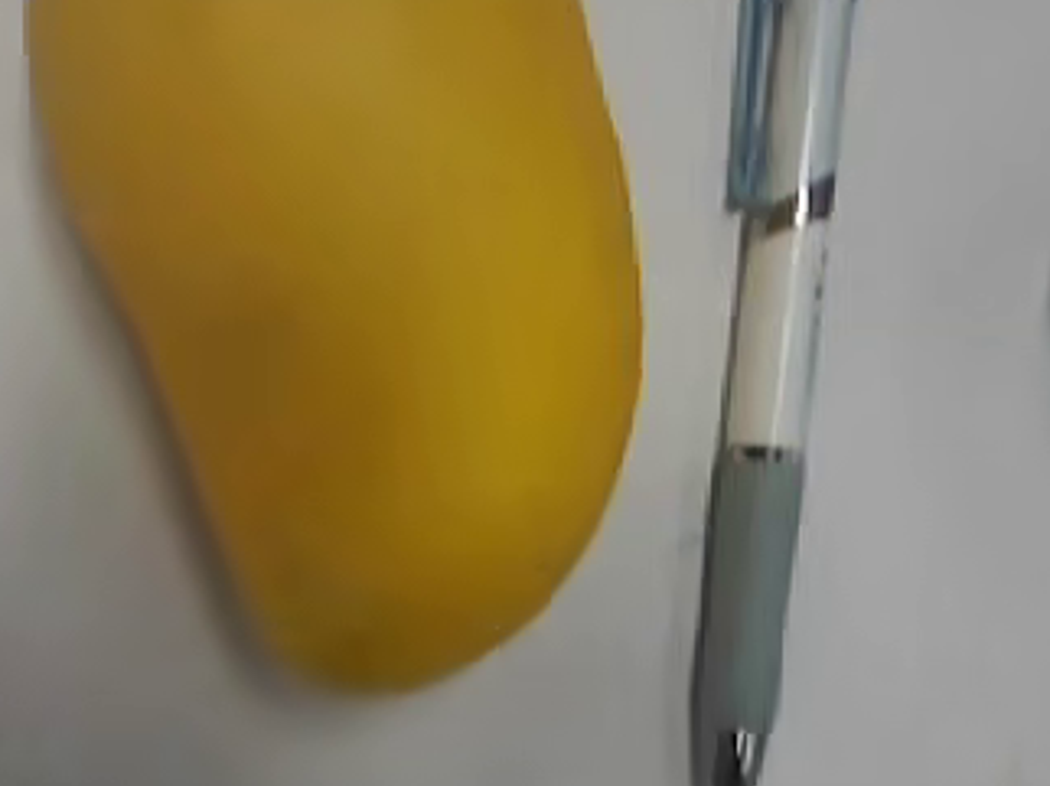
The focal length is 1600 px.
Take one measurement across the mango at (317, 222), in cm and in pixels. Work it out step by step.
Real size ≈ 6.2 cm
Opposite edges: (103, 279), (617, 144)
Apparent size = √((617 - 103)² + (279 - 144)²) = 531 px
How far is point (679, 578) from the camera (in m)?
0.234
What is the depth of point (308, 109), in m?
0.165
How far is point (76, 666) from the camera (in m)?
0.212
